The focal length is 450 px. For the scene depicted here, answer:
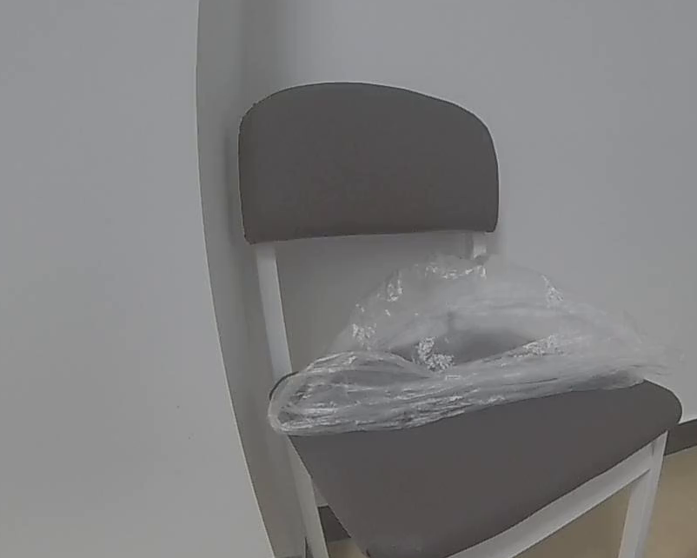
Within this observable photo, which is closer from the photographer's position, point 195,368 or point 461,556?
point 461,556

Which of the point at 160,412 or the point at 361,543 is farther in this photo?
the point at 160,412

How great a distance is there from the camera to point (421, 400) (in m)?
0.409

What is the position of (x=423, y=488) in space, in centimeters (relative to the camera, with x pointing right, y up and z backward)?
(5.0, -15.8, -31.7)

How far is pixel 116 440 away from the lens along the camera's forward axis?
48.9 centimetres

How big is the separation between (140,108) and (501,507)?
471 millimetres

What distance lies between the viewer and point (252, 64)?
0.687 meters

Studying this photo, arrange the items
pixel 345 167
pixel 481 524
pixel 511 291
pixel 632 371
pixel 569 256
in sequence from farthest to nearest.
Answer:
pixel 569 256 > pixel 345 167 > pixel 511 291 > pixel 632 371 > pixel 481 524

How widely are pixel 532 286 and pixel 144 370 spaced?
0.443 metres

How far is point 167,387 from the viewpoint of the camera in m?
0.481

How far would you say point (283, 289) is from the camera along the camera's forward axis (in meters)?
0.744

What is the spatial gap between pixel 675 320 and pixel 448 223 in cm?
61.6

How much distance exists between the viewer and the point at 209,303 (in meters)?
0.467

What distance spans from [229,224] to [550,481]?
17.83 inches

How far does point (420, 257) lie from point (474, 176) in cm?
16.4

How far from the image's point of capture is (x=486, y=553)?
0.311 m

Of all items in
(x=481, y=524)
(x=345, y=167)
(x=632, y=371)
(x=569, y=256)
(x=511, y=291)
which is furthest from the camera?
(x=569, y=256)

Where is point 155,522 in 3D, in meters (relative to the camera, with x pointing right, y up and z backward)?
(-0.254, -0.281, -0.512)

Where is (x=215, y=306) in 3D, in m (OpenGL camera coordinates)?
(-0.136, -0.026, -0.476)

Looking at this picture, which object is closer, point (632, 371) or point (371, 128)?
point (632, 371)

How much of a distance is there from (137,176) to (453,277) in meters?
0.344

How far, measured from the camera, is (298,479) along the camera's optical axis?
0.648m

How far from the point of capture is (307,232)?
1.954ft
